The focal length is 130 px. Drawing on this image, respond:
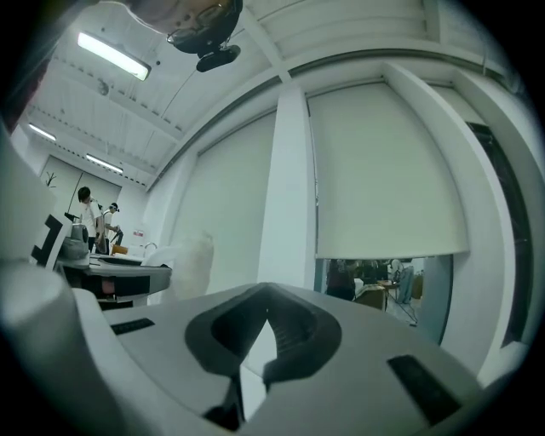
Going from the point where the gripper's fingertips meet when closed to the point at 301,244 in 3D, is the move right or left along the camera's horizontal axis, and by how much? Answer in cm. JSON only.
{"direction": "right", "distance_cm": 12.4}

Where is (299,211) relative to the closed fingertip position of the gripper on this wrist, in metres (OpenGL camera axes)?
(0.124, 0.087, -0.393)

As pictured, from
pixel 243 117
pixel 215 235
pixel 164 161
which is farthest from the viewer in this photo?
pixel 164 161

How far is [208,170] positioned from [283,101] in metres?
1.107

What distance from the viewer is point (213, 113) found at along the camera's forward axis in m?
1.256

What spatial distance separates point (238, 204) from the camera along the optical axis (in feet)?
3.105

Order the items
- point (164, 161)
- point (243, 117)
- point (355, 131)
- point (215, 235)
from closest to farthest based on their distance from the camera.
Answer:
1. point (355, 131)
2. point (215, 235)
3. point (243, 117)
4. point (164, 161)

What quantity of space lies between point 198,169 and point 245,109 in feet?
3.311

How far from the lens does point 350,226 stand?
1.692ft

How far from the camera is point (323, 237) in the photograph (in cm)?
56.8

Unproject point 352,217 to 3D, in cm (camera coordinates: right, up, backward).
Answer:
(37.4, 1.1, -51.9)

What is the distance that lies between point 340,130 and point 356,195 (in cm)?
47.4

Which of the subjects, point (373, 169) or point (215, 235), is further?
point (215, 235)

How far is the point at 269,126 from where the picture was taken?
41.60 inches

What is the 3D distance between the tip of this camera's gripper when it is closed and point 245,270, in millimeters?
705

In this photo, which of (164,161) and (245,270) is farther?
(164,161)

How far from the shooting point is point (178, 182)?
5.076ft

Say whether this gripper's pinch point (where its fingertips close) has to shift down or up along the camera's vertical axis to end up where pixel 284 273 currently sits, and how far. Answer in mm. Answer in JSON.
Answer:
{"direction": "down", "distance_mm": 148}

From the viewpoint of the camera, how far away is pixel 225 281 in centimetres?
80.8

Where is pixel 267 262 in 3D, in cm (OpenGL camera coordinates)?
(-0.8, -17.3, -50.6)

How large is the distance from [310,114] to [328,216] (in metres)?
0.866

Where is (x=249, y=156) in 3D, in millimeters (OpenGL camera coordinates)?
(-176, 564, -1058)

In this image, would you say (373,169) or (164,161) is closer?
(373,169)

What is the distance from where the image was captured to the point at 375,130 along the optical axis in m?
0.541

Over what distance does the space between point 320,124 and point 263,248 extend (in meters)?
0.912

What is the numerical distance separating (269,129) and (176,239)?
1604 mm

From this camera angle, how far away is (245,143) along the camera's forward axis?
3.819ft
